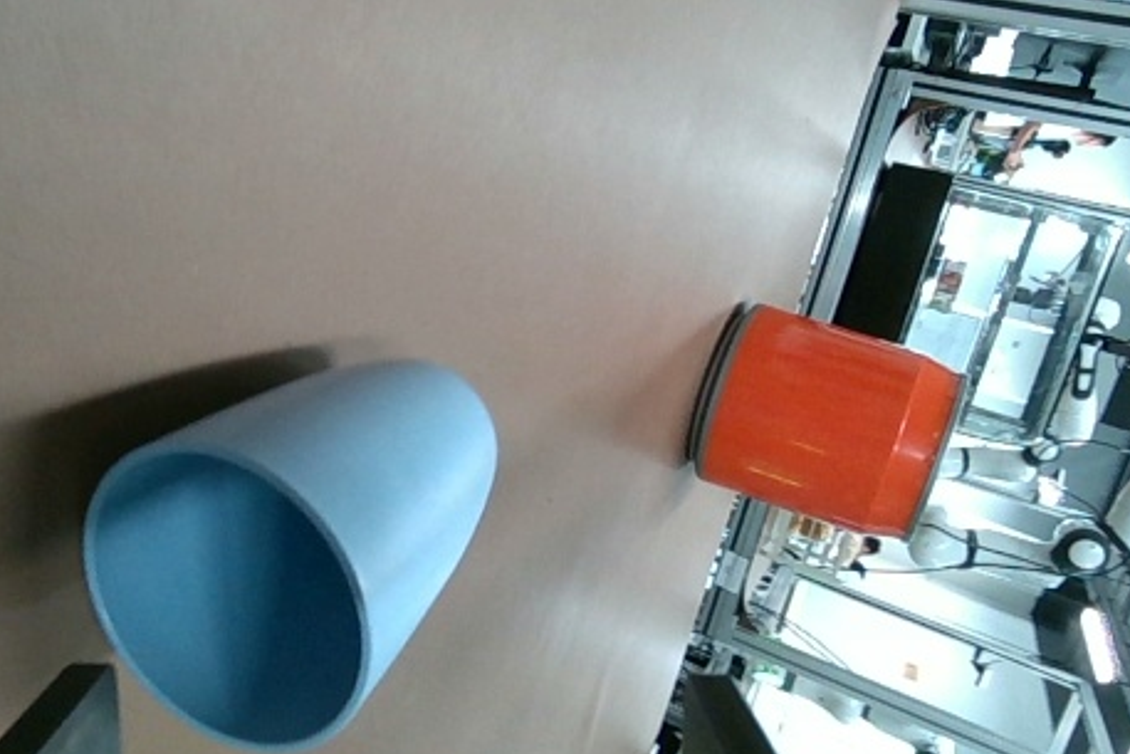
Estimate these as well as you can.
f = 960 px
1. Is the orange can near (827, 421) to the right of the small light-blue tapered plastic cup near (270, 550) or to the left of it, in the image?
right
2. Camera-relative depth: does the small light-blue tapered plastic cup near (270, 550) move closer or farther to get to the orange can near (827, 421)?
farther
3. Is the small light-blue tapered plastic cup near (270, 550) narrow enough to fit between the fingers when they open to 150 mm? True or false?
true
